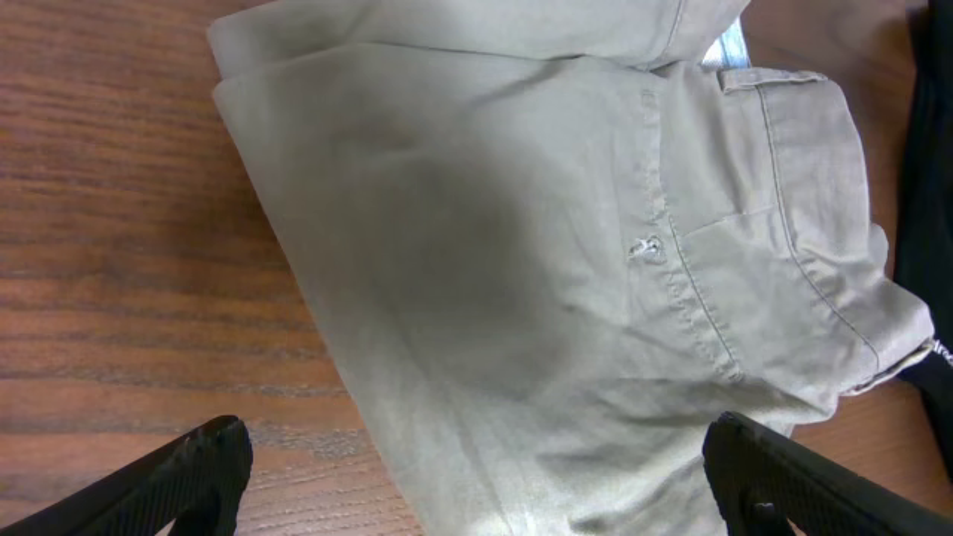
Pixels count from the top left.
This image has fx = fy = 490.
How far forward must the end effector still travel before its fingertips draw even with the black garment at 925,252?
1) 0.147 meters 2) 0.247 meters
2)
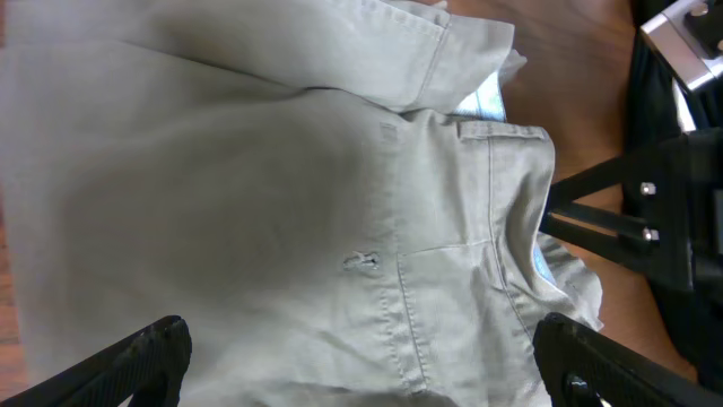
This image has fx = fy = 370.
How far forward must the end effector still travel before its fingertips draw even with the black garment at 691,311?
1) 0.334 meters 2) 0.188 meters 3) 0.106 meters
2)
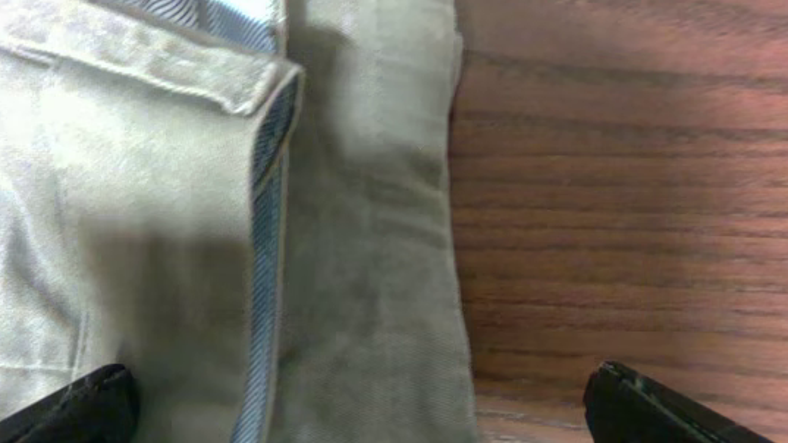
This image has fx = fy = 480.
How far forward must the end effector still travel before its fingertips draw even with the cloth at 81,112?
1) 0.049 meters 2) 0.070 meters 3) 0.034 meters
3)
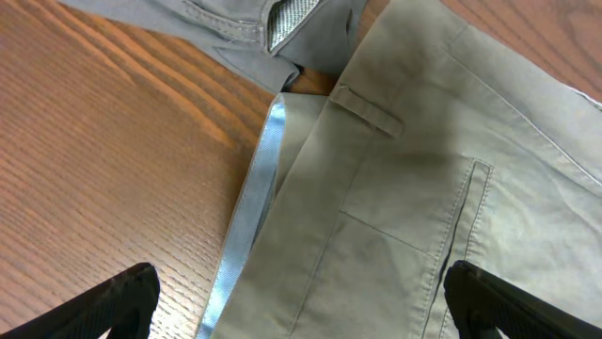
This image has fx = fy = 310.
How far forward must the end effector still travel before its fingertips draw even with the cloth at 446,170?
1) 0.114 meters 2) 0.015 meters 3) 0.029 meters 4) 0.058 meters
1)
